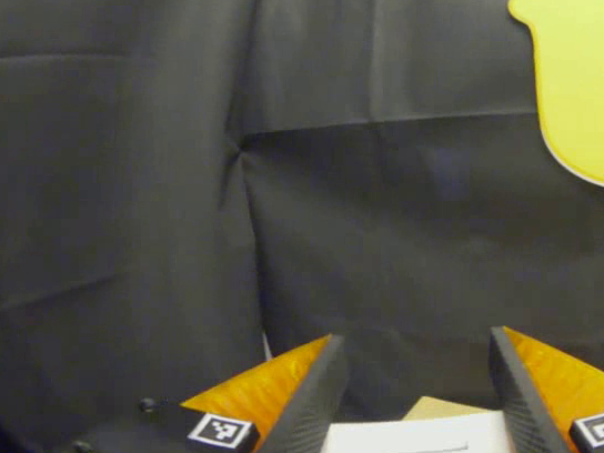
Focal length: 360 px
1. What's the distance from my viewpoint to the point at [366, 346]? Tell me briefly.
Roughly 65.3cm from the viewpoint.
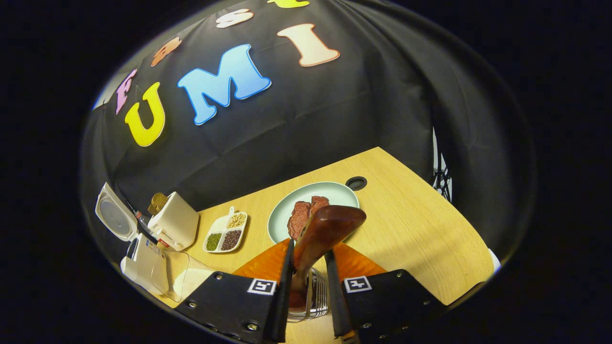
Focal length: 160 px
2. What's the distance from my viewpoint to the wooden spoon at pixel [325, 227]? Tell me briefly.
Roughly 7.2cm from the viewpoint.
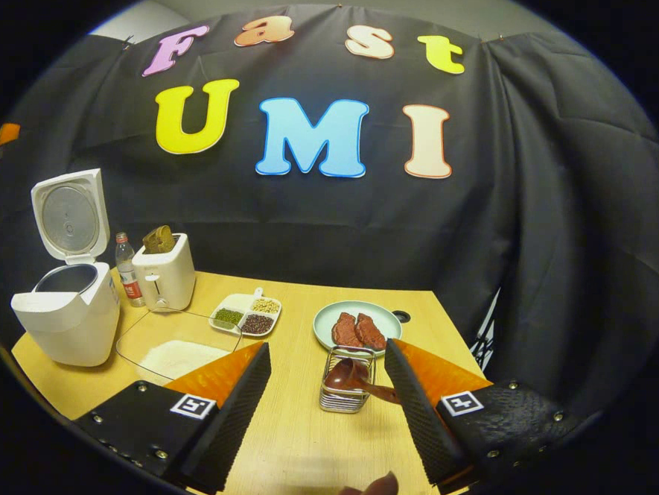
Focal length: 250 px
3. What's the distance from my viewpoint to the chopstick holder at pixel [345, 397]? Tell me briefly.
Roughly 26.8cm from the viewpoint.
